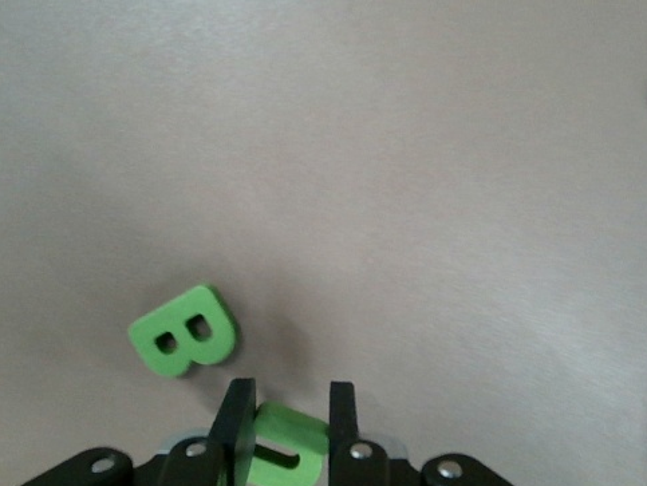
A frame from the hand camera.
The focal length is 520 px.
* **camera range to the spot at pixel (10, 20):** 0.162 m.
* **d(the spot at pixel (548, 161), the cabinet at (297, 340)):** Not visible.
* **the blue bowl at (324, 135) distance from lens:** No blue bowl in this image.
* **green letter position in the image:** (288, 450)
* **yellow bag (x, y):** Can't see any yellow bag.
